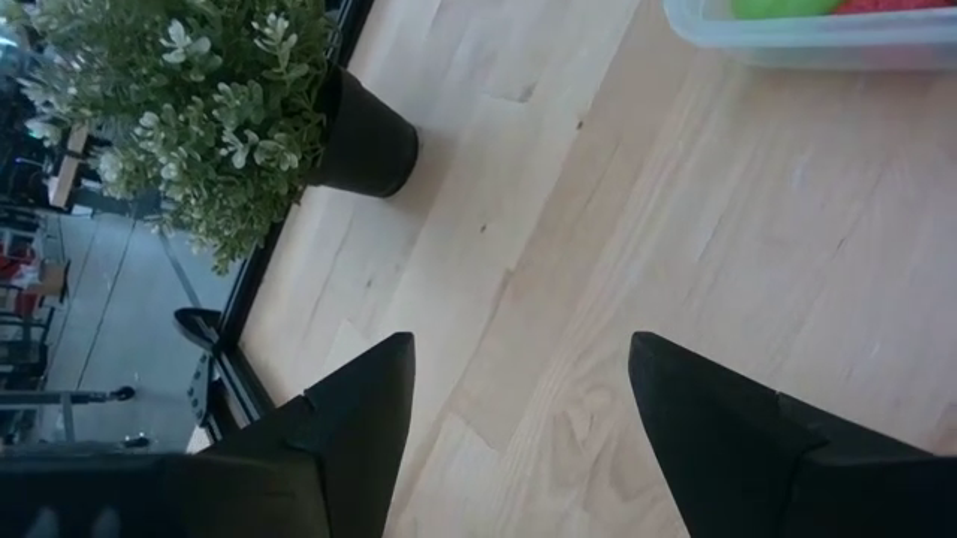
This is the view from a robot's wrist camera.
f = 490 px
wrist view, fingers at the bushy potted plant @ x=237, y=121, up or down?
up
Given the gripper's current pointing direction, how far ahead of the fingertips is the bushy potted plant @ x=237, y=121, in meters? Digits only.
0.145
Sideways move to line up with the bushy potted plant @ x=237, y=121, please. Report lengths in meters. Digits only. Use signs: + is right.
-0.128
